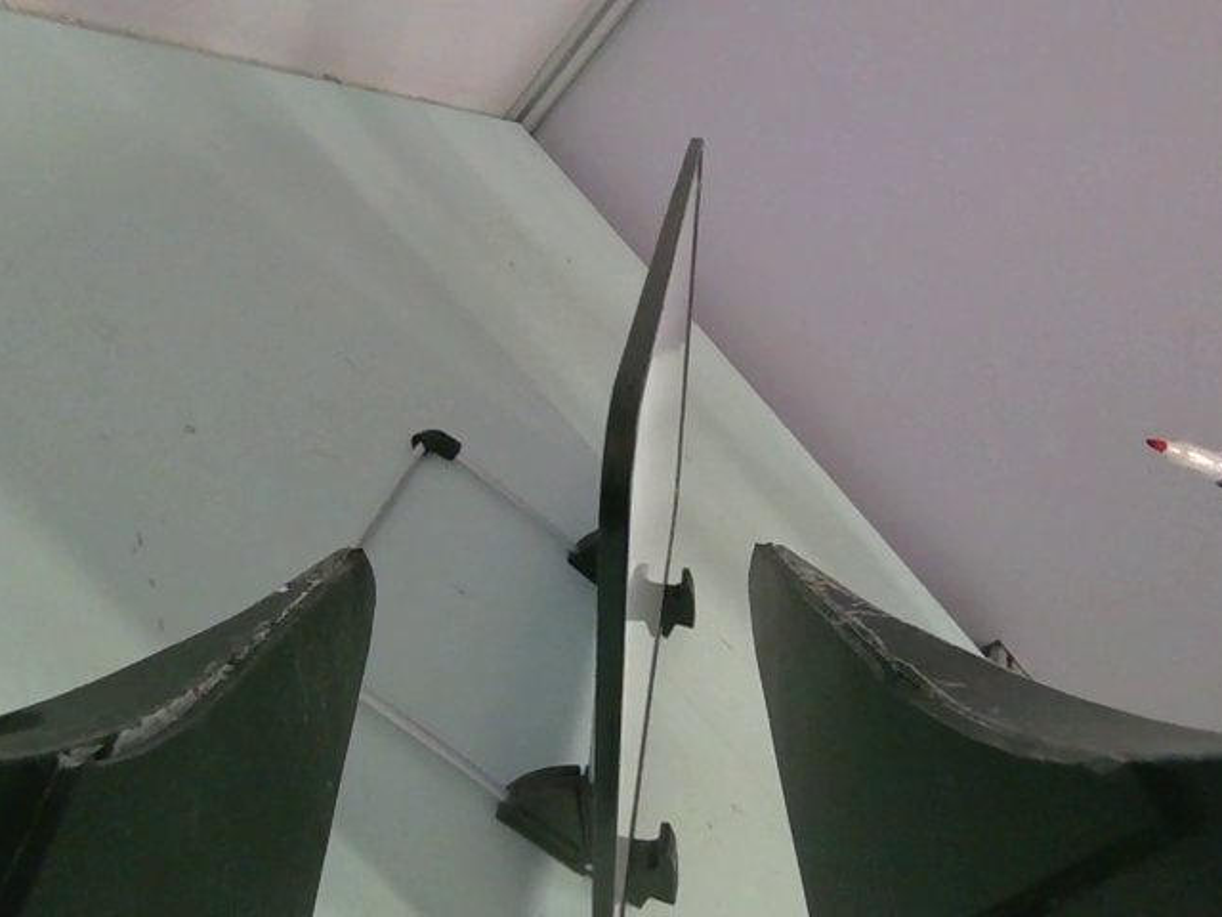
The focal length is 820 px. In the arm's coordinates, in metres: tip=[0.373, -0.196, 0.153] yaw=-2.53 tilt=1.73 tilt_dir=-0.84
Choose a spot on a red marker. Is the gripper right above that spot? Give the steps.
Red marker: at (1211, 463)
Spot straight below the gripper: (221, 870)
Error right in the picture ~ 0.224 m
Error up in the picture ~ 0.118 m
Picture right, in the arm's axes = (cos(yaw), sin(yaw)) = (cos(-2.53), sin(-2.53)) = (-0.819, -0.574)
Picture up, in the arm's axes = (-sin(yaw), cos(yaw)) = (0.574, -0.819)
Move = error right * picture right + error up * picture up = 0.224 * (-0.819, -0.574) + 0.118 * (0.574, -0.819) = (-0.116, -0.225) m
Target = tip + move = (0.373, -0.196) + (-0.116, -0.225) = (0.257, -0.421) m
Distance to move = sqrt((-0.116)**2 + (-0.225)**2) = 0.253 m
Lined up (within 0.02 m)? 0.253 >= 0.02, so no
